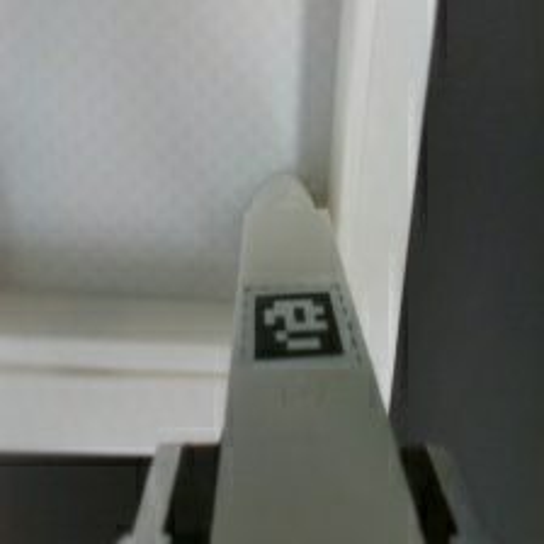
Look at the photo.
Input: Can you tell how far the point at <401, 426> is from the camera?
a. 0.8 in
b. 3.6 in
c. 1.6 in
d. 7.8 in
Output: d.
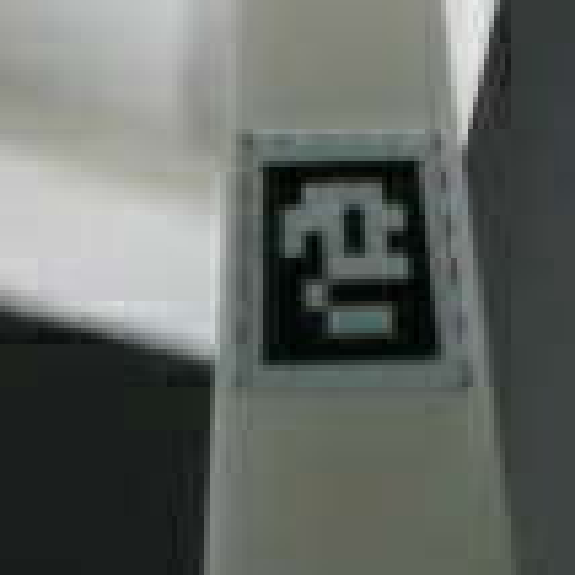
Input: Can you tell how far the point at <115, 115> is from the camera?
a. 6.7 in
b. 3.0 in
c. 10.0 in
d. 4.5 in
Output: c.
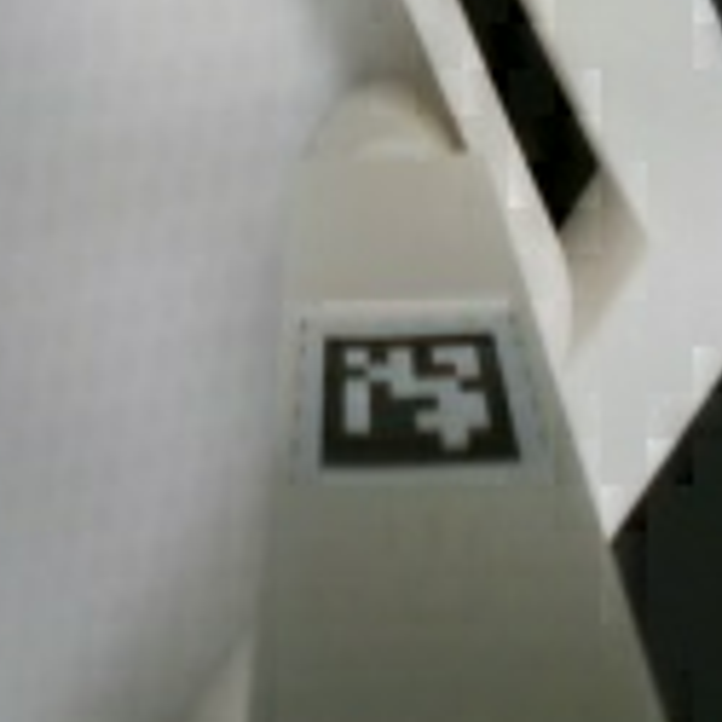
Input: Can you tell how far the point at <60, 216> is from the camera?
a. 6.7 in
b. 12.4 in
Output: a.
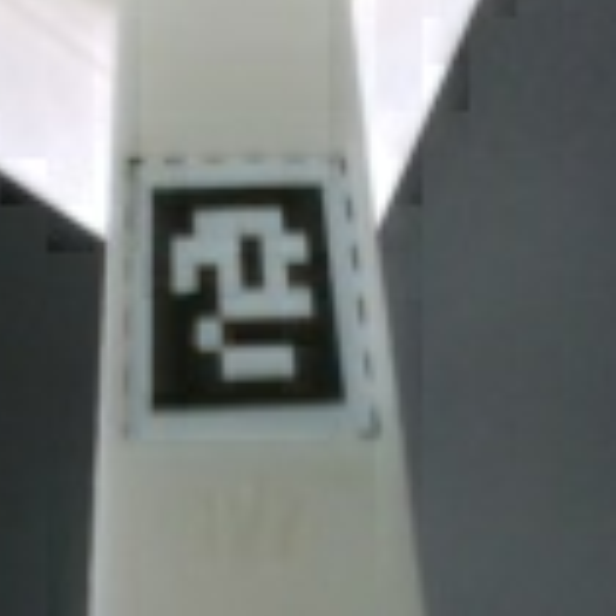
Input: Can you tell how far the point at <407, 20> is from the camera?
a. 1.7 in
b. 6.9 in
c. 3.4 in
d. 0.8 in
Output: b.
